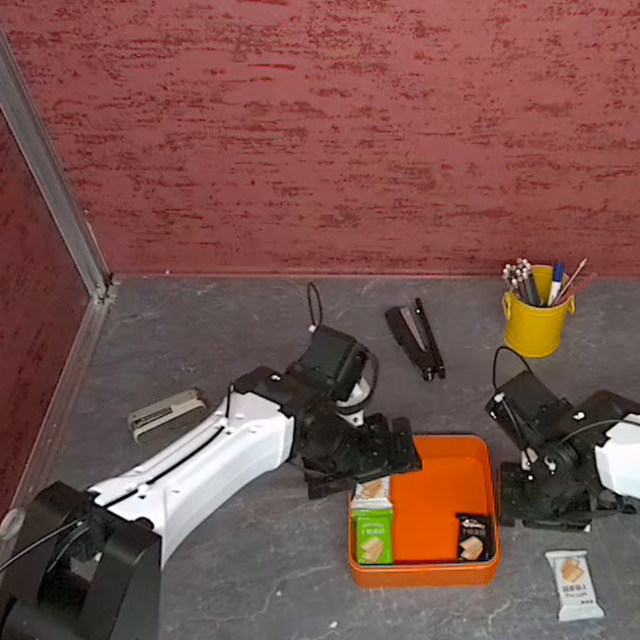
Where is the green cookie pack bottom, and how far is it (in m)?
(374, 527), 0.912 m
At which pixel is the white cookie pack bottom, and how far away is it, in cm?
(579, 599), 87.6 cm
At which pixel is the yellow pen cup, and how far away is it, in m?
(533, 331), 1.113 m
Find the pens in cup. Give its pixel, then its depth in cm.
(550, 282), 109.6 cm
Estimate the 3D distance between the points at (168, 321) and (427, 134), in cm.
52.0
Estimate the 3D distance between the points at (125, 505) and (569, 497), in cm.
44.2
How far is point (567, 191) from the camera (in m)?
1.127
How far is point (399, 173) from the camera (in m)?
1.105
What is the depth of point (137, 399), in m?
1.072
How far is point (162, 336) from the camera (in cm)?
115.4
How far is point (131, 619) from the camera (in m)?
0.463
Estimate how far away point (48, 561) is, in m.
0.464
